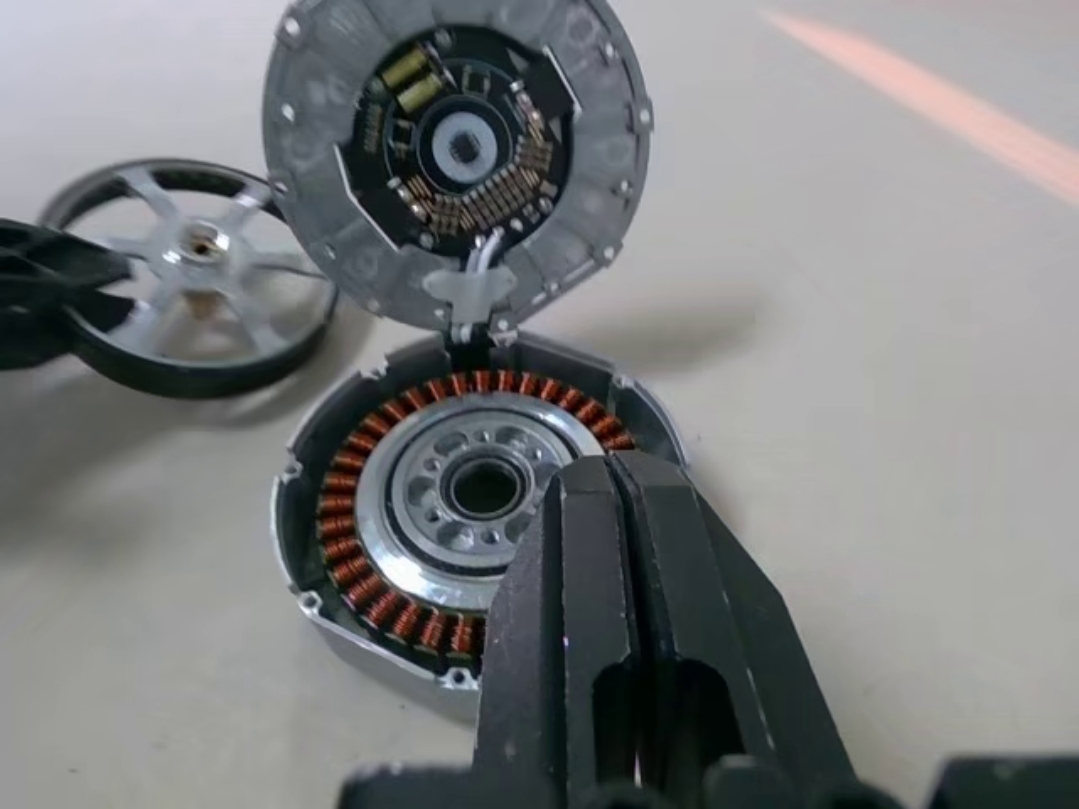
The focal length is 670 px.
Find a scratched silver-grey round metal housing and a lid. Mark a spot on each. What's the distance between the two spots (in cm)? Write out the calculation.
Scratched silver-grey round metal housing: at (331, 49), depth ≈ 14.1 cm
Lid: at (459, 142), depth ≈ 16.1 cm
Difference in the image plane ≈ 2.8 cm
Depth difference = 16.1 - 14.1 = 2.0 cm
Straight-line distance = sqrt(difference in the image plane^2 + depth difference^2) = sqrt(2.8^2 + 2.0^2) = 3.4 cm
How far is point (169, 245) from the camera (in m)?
0.198
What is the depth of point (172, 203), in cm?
20.4
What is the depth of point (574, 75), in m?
0.158
